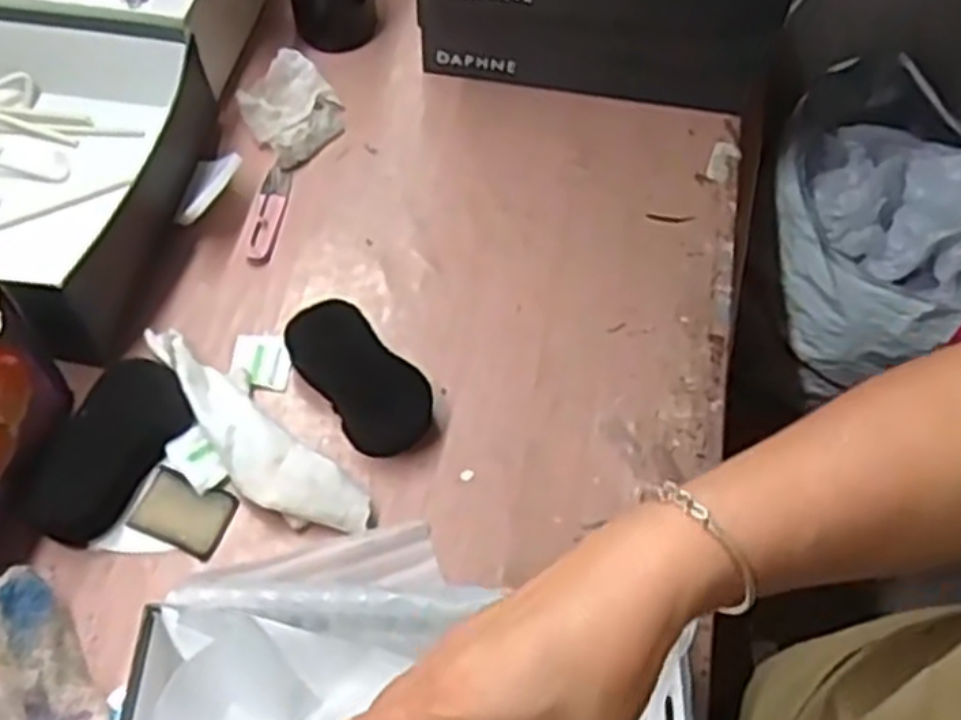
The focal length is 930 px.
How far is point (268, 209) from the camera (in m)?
0.772
